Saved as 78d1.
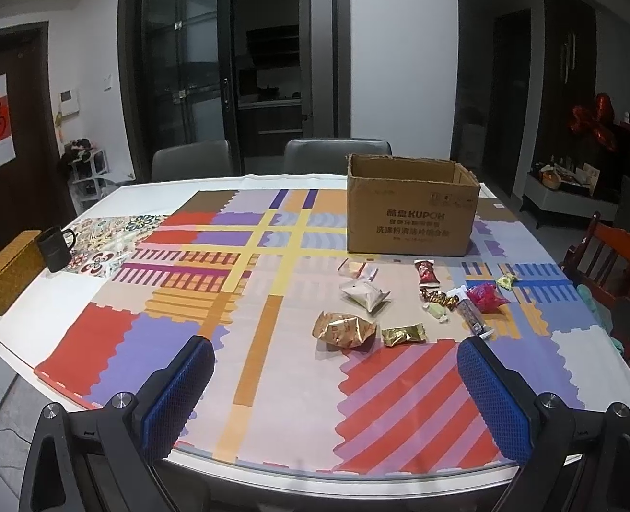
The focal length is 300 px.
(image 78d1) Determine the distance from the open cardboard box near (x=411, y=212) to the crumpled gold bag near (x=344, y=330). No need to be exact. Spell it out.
ten inches
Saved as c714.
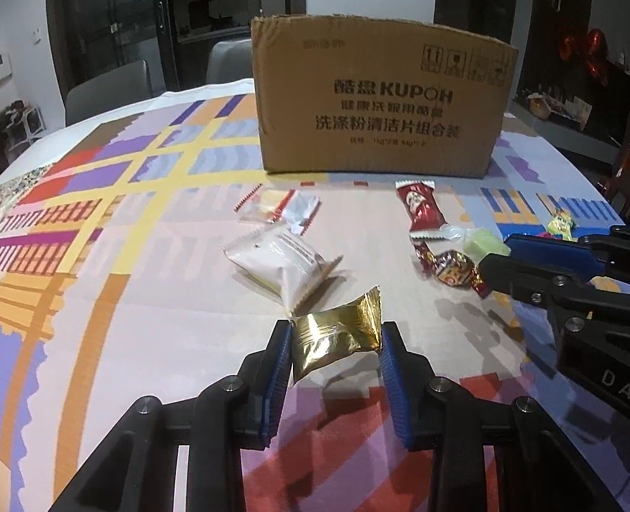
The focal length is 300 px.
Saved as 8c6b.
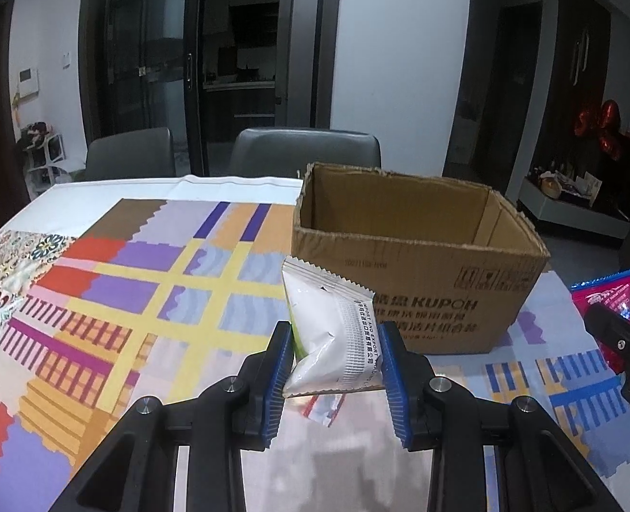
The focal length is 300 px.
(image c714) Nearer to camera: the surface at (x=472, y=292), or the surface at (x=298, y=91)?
the surface at (x=472, y=292)
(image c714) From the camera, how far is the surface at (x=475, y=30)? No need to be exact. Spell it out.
eighty-four inches
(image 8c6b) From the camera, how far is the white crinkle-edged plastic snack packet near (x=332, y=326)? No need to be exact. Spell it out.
four inches
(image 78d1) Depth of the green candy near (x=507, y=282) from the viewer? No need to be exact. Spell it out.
seventeen inches
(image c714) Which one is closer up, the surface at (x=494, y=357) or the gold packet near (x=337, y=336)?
the gold packet near (x=337, y=336)
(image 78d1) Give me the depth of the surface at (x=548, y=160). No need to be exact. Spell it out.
seventy-seven inches
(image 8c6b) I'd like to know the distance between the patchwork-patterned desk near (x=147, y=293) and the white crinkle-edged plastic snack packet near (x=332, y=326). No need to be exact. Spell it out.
fourteen inches
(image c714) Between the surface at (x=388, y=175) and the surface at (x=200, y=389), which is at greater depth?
the surface at (x=388, y=175)
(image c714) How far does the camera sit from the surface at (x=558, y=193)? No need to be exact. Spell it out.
ten inches
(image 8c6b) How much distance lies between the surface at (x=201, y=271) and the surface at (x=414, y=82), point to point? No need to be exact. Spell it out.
forty-eight inches
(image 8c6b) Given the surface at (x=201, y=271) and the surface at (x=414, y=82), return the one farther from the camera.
the surface at (x=414, y=82)
